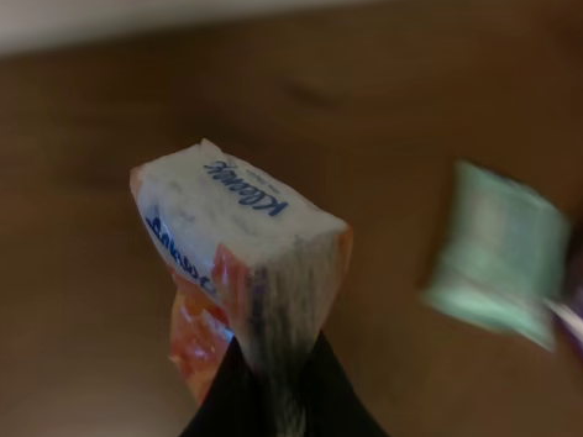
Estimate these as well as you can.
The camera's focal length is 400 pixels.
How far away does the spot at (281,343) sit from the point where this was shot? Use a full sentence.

Judging by eye, the spot at (281,343) is 79 millimetres from the camera.

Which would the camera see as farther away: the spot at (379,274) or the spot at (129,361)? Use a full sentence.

Between the spot at (129,361) and the spot at (379,274), the one that lies farther from the camera is the spot at (379,274).

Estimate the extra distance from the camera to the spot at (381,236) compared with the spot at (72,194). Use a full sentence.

In this image, the spot at (381,236) is behind the spot at (72,194) by roughly 69 millimetres.

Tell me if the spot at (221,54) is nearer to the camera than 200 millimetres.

Nope

